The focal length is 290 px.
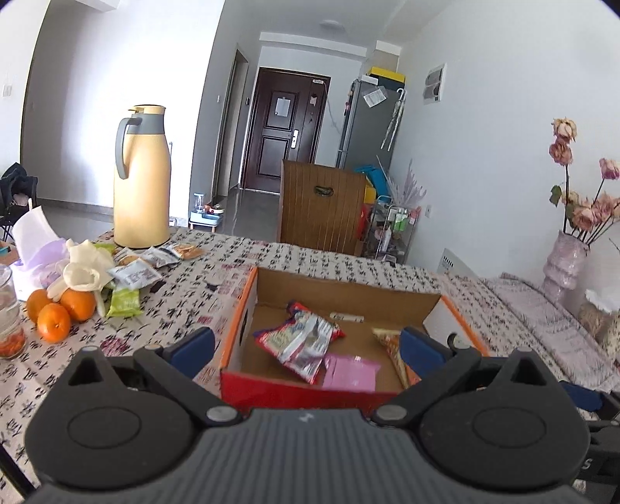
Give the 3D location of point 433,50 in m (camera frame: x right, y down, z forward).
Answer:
(1.136, -1.877, 1.932)

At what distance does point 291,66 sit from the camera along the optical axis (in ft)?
13.076

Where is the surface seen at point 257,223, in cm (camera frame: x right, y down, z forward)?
(-57.3, -38.9, 324.8)

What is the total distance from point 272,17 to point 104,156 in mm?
2818

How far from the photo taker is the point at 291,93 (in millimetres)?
4218

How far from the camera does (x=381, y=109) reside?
108.57 inches

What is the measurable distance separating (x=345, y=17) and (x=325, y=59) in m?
1.346

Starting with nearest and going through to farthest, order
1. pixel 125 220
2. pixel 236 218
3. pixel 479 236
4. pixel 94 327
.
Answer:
pixel 94 327
pixel 125 220
pixel 479 236
pixel 236 218

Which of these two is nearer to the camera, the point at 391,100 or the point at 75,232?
the point at 75,232

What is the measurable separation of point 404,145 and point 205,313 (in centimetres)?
272.6

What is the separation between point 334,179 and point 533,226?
89.9cm

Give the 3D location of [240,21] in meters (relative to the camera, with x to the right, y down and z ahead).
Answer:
(-0.792, -2.799, 2.517)

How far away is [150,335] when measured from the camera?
1.133ft

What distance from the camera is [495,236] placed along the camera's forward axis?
1.170 m

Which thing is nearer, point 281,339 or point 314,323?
point 281,339

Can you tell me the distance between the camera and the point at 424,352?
0.113 metres

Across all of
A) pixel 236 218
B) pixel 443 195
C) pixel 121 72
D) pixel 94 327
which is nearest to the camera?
pixel 94 327

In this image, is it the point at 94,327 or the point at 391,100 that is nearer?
the point at 94,327

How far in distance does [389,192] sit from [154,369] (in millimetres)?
2797

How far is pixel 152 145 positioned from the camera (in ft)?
1.671

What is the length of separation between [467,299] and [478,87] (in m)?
1.488

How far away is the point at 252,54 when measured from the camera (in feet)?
11.413

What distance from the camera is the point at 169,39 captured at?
1.977 meters
